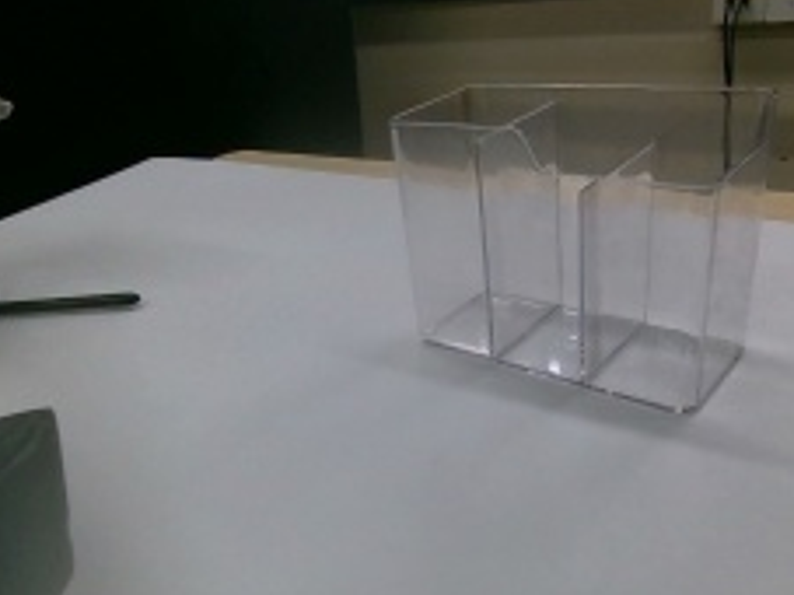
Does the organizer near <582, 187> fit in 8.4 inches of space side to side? Yes
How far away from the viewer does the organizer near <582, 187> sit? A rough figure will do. 10 inches
